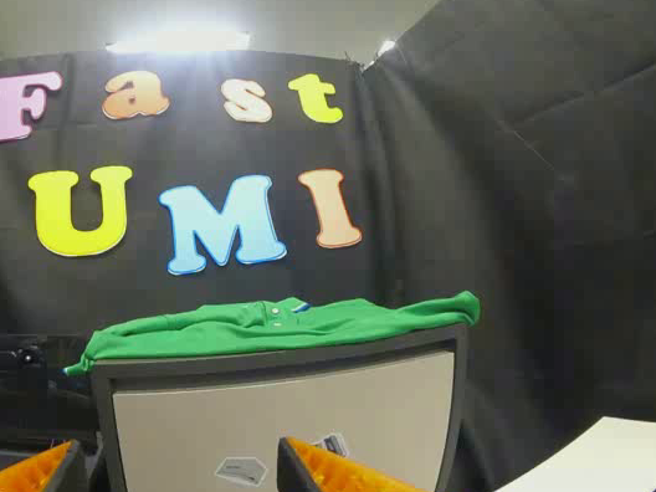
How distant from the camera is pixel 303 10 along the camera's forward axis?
2.575m

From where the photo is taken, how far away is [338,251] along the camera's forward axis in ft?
4.072

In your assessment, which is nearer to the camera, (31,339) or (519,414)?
(31,339)

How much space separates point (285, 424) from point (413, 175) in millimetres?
1054

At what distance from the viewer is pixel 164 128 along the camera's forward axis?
118.6cm

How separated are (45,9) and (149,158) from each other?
2070 mm

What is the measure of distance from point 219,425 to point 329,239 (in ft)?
3.104

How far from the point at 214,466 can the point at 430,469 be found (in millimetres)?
246

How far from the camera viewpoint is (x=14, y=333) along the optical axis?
80.5cm

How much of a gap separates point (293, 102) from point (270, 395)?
1.282 metres

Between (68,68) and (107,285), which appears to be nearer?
(107,285)

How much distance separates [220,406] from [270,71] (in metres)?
1.429

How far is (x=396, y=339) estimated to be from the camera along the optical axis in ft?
1.203

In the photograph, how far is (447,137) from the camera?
1.148 metres

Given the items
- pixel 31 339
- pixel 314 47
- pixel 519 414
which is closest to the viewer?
pixel 31 339

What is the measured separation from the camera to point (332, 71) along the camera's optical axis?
4.886 feet

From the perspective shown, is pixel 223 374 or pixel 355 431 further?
pixel 355 431

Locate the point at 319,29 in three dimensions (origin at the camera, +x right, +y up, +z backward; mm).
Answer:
(100, 1958, -2836)

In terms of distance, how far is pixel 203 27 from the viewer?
2.564m

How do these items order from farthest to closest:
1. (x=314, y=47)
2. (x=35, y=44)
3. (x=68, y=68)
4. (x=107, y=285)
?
(x=314, y=47)
(x=35, y=44)
(x=68, y=68)
(x=107, y=285)

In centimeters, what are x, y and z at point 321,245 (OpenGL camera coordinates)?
(-1.9, 0.2, -122.5)

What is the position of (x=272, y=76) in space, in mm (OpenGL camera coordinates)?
(-158, 728, -1403)

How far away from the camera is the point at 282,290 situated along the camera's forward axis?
3.796 feet
